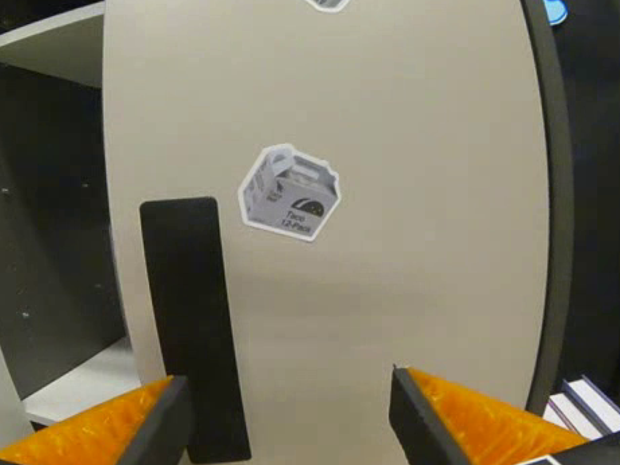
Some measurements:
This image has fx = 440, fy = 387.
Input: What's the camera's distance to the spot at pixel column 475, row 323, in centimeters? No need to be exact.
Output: 27 centimeters
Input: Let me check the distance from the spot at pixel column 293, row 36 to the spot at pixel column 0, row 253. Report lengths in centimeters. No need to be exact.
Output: 38 centimeters
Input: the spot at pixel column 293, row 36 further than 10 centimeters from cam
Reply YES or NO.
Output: YES
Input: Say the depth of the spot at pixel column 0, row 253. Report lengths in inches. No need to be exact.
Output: 15 inches
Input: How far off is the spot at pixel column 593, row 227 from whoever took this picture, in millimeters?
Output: 918 millimeters
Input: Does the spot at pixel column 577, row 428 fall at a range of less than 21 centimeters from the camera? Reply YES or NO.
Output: NO
